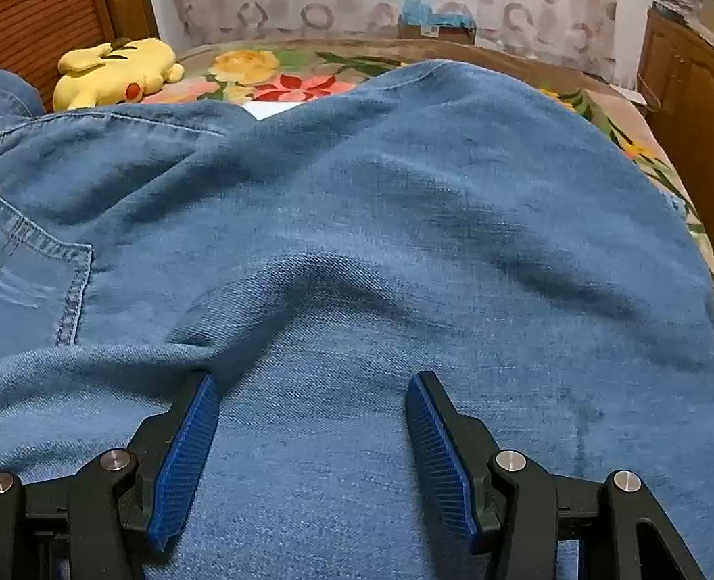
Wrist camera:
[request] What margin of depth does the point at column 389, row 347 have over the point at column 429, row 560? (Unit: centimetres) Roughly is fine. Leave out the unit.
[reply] 5
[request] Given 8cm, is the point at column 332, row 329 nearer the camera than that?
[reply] no
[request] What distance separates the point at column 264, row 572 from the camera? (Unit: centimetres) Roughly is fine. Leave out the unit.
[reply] 8
